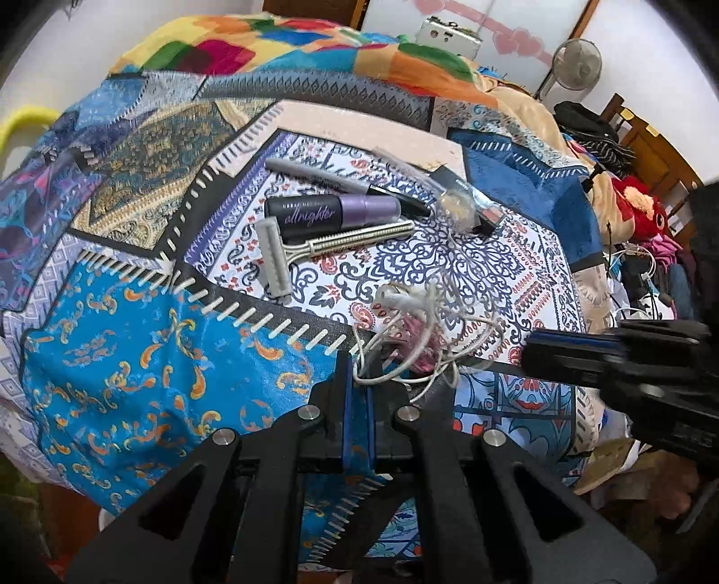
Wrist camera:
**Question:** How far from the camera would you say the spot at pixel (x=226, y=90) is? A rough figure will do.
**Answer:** 33 centimeters

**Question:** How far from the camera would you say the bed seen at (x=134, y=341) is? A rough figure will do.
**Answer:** 11 centimeters

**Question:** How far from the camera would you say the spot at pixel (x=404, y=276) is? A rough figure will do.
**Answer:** 17 centimeters

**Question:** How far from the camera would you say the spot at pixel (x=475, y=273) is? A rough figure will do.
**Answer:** 19 centimeters

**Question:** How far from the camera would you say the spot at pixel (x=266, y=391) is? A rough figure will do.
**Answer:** 12 centimeters

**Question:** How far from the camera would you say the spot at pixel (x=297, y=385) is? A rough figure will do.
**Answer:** 13 centimeters

